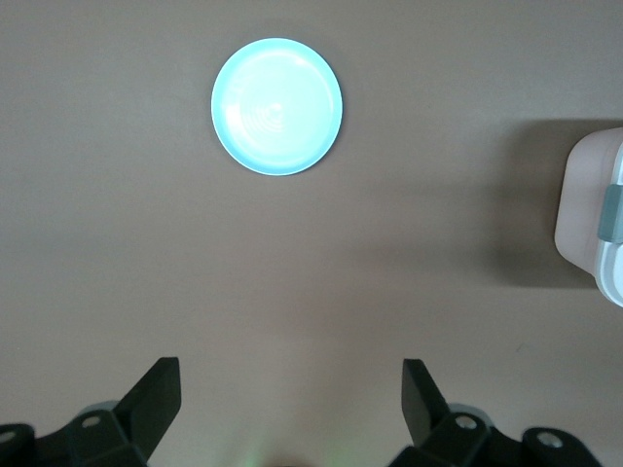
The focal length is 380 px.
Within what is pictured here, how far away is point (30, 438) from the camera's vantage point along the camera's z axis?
10.0cm

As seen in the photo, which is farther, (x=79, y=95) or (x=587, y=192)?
(x=79, y=95)

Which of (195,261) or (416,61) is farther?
(195,261)

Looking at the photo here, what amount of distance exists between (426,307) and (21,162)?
2.216 feet

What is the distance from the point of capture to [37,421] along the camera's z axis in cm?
68.5

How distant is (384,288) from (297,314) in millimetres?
149

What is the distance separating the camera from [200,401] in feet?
2.186

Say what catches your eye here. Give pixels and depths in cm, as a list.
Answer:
- empty light blue plate (277, 108): 54.4 cm

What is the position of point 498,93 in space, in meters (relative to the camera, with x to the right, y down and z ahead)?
(0.264, -0.206, 0.536)

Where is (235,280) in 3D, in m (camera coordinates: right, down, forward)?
(-0.129, 0.070, 0.612)

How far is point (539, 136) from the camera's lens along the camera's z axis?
21.57 inches

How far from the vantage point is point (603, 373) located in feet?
2.077

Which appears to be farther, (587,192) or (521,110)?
(521,110)

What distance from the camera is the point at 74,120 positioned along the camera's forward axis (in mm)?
559

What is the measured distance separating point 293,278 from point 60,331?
41.3 centimetres

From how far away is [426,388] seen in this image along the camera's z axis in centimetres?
12.5

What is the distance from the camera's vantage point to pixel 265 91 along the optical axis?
53.8 centimetres

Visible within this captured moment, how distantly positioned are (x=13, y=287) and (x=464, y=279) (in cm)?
74.4
